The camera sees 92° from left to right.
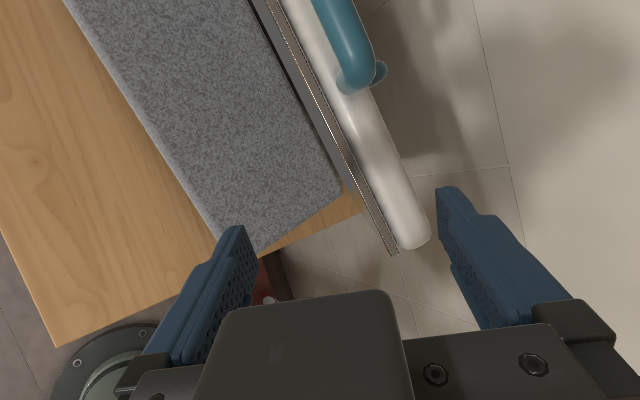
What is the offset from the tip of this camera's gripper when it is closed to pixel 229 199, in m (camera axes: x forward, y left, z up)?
(0.318, 0.150, 0.016)

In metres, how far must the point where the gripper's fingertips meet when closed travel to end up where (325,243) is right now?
0.88

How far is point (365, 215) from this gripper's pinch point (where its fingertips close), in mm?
195

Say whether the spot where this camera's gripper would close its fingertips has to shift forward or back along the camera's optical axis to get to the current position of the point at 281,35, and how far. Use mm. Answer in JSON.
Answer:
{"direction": "forward", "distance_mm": 79}

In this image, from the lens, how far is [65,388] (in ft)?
3.60

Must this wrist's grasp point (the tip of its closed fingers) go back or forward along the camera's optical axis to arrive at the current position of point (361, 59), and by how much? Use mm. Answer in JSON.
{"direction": "forward", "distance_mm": 24}

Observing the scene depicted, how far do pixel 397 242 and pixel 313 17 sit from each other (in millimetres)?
198

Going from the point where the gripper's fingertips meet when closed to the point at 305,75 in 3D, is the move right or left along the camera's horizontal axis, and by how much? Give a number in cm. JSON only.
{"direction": "left", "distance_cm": 2.2}

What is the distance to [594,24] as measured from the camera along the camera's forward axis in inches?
12.40

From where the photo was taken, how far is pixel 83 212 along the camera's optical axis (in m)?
0.46

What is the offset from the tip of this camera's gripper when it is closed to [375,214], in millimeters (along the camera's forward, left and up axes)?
(114, -39, 2)

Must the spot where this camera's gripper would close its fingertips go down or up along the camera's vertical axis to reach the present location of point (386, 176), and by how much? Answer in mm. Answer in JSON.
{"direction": "up", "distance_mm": 35}

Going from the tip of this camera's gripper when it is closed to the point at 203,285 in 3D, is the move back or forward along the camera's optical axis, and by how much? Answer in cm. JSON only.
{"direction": "back", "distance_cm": 3.9}

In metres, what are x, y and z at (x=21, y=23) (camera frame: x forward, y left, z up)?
(0.432, 0.419, 0.248)

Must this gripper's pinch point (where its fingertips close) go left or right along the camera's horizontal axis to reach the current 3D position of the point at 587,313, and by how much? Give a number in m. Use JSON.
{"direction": "right", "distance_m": 0.052}

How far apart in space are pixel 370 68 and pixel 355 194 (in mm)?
164

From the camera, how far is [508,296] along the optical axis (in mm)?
84

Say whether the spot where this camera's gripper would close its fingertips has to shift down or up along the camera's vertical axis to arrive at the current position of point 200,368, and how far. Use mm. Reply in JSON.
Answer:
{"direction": "down", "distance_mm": 25}

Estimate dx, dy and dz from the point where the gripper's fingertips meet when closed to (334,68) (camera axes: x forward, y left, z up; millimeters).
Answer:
(80, -1, 117)

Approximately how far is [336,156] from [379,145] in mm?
77
